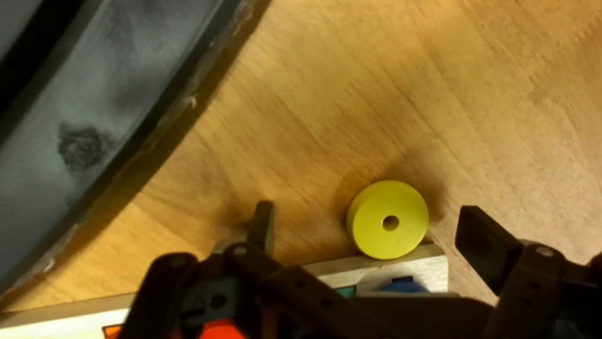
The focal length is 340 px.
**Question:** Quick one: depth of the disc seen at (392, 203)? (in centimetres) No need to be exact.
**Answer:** Estimated at 15 centimetres.

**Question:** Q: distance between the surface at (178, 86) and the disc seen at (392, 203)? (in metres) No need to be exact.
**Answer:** Around 0.10 metres, point to point.

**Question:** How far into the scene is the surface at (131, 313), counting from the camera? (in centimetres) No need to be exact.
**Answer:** Close to 9 centimetres.

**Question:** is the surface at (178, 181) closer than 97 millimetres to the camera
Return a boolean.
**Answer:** false

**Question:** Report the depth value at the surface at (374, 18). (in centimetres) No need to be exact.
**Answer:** The depth is 14 centimetres.

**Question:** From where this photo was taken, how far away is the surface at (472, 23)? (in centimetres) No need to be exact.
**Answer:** Estimated at 14 centimetres.

